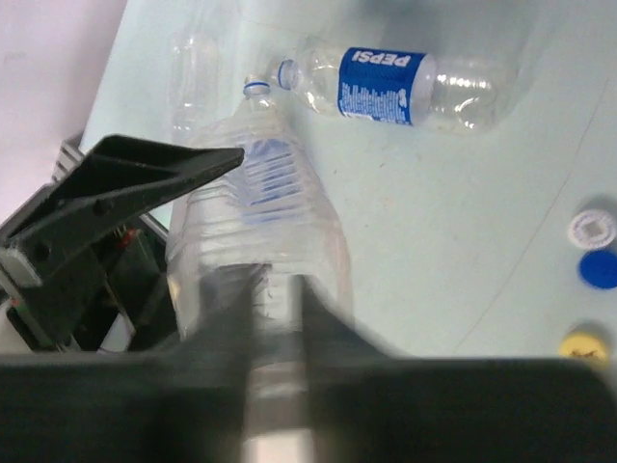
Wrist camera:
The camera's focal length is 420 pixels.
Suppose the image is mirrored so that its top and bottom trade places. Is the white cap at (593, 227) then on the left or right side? right
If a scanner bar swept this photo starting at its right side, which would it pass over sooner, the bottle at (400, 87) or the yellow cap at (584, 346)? the yellow cap
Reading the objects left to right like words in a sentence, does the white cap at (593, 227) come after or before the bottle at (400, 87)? after
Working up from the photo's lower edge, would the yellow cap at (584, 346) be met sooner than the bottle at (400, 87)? yes
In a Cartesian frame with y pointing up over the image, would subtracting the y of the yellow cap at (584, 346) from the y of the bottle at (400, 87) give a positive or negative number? positive
